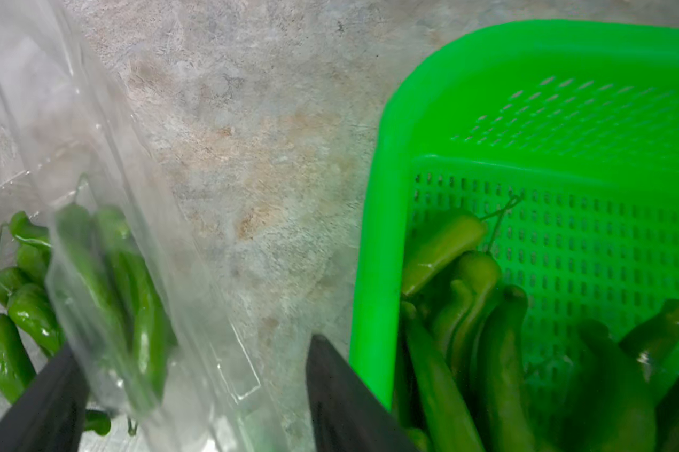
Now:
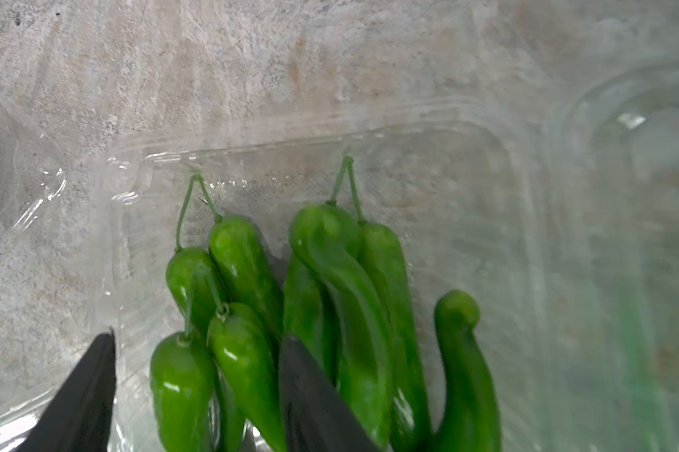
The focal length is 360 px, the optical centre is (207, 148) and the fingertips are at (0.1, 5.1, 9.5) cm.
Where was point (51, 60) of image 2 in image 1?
out of view
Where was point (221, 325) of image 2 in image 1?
[12, 298]
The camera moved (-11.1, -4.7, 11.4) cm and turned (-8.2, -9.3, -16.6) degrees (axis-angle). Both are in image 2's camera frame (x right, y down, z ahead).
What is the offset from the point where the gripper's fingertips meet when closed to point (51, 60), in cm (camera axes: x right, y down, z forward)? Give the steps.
Same point in image 1: out of view, so can't triangulate
Depth by eye ≈ 20.4 cm
Right of the camera ≈ -8.8 cm
Down from the camera ≈ -4.7 cm
Offset = (right, down, depth) - fingertips = (-8.8, -4.7, 20.4) - (0.1, 5.1, 9.5) = (-8.9, -9.8, 10.9) cm
Between the fingers? no
